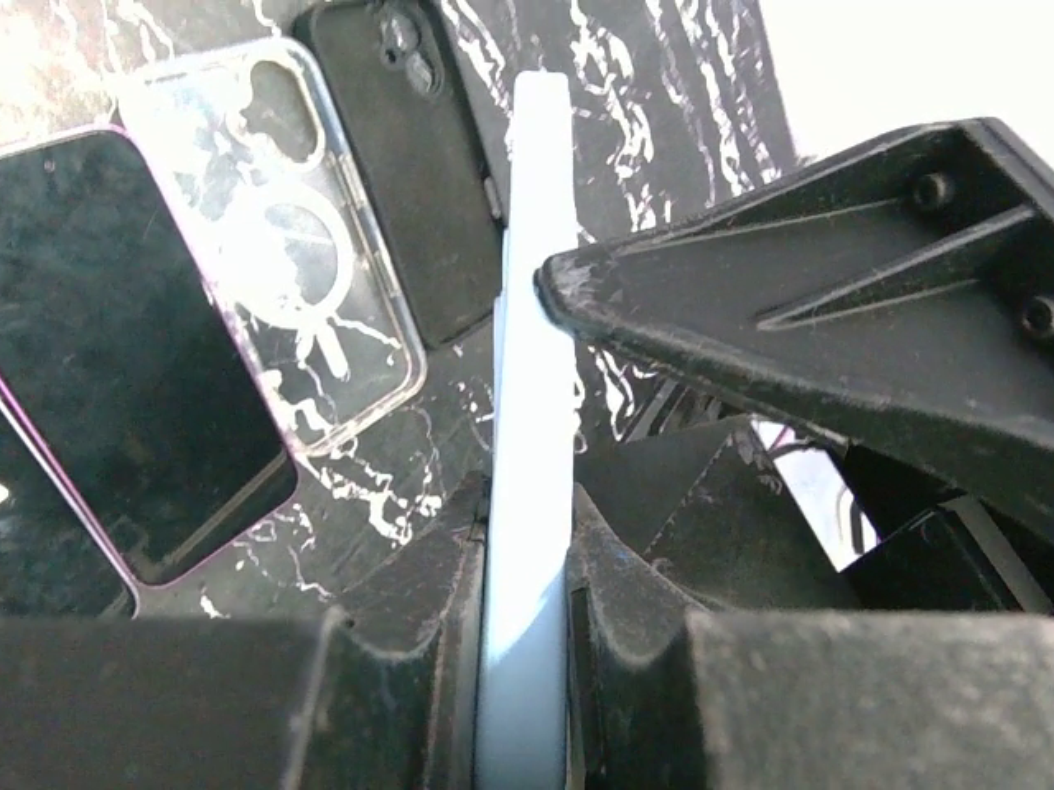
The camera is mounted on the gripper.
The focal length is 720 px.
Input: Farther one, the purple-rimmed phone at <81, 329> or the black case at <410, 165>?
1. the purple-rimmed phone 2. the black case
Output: 2
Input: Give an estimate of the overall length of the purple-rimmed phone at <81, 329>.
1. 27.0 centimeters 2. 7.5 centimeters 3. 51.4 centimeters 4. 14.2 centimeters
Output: 4
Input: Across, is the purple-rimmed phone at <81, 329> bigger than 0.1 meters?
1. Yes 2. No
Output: 2
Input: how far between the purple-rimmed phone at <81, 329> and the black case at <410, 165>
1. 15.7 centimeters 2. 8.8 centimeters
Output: 1
